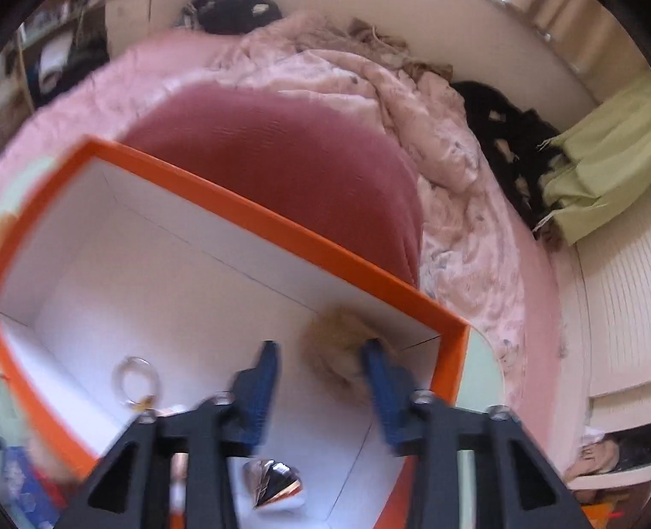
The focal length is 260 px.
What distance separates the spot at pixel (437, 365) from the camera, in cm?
Roughly 11.5cm from the viewpoint.
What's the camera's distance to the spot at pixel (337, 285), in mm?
The depth is 121mm.
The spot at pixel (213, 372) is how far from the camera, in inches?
5.3in from the camera.
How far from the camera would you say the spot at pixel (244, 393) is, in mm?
71mm, roughly.
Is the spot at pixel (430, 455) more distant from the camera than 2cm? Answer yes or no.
yes
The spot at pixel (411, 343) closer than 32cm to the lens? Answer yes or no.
yes
